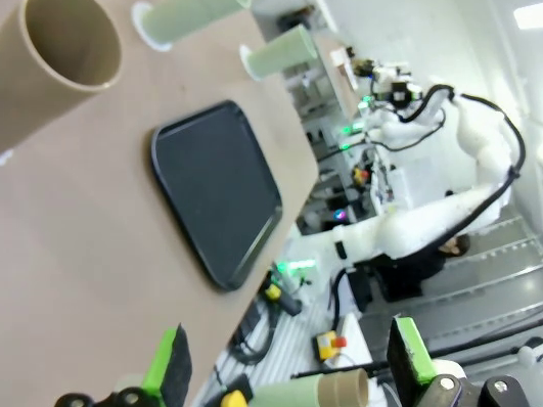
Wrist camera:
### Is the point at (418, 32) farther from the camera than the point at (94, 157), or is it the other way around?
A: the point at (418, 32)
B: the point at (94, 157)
A: the point at (418, 32)

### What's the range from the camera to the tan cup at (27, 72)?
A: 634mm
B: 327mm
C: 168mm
C: 168mm

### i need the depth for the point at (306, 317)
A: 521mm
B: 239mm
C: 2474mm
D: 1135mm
D: 1135mm

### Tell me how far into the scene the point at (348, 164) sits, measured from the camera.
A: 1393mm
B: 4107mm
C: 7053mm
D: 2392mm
D: 2392mm

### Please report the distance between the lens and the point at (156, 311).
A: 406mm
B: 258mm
A: 406mm

